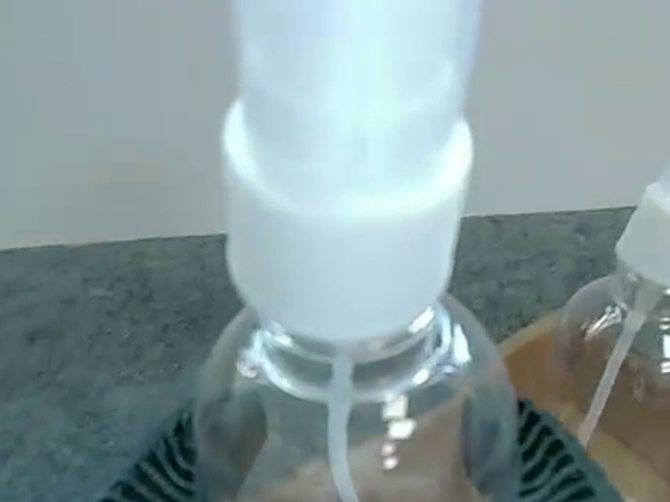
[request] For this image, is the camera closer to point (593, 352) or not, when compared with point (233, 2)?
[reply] Yes.
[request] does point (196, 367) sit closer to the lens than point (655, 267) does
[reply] No.
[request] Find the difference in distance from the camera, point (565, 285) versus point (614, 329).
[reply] Approximately 146 mm.
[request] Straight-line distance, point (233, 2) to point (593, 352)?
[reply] Approximately 211 mm.
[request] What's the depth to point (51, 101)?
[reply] Approximately 328 mm.
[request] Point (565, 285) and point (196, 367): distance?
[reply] Approximately 169 mm.
